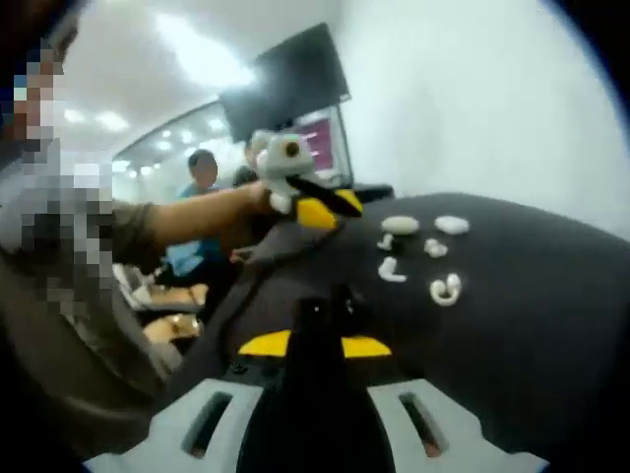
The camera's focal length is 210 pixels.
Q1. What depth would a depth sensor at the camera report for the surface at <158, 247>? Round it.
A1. Around 31 centimeters

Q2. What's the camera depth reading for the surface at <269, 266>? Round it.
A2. Around 30 centimeters

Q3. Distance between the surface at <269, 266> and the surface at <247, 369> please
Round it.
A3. Around 24 centimeters

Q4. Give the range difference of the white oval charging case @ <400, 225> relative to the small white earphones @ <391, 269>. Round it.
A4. Around 11 centimeters

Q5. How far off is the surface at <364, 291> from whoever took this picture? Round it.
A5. Around 19 centimeters

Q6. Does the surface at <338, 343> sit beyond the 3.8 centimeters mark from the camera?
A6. Yes

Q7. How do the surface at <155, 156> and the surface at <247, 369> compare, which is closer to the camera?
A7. The surface at <247, 369>

